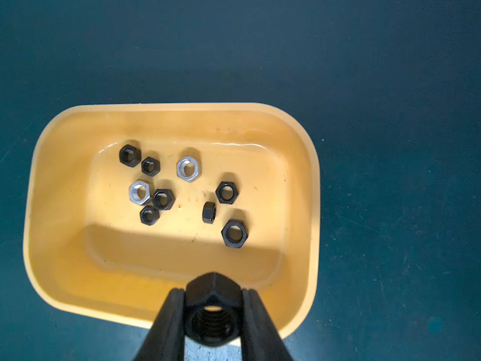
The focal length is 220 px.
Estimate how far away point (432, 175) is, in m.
0.199
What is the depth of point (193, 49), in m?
0.257
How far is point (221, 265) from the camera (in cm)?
22.4
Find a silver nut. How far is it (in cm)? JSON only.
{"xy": [187, 161], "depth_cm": 23.3}
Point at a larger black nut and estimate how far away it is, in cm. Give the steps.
Position in the image: (213, 301)
Opposite edges: (184, 308), (242, 310)
Apparent size = √((242 − 184)² + (310 − 308)²) = 58 px
Actual size ≈ 2.1 cm
Depth = focal length × actual size / apparent size = 220 × 2.1 / 58 = 8.0 cm
